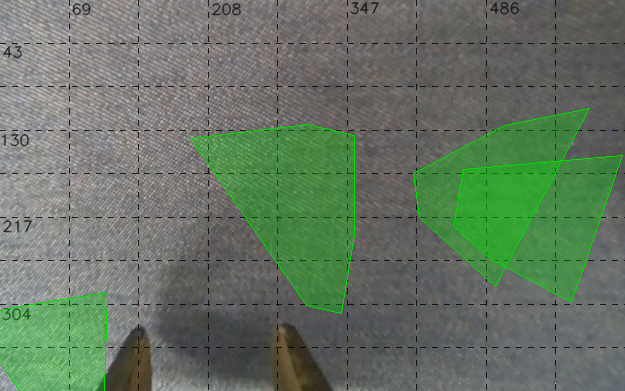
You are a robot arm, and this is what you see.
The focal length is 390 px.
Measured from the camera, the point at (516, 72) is ten centimetres away.
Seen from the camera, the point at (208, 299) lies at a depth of ten centimetres.
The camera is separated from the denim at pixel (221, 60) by eight centimetres.
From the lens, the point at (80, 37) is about eight centimetres away.
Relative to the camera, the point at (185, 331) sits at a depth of eleven centimetres.
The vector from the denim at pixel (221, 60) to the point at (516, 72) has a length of seven centimetres.
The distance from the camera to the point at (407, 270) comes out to eleven centimetres.
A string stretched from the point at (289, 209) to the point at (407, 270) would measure three centimetres.
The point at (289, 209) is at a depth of ten centimetres.
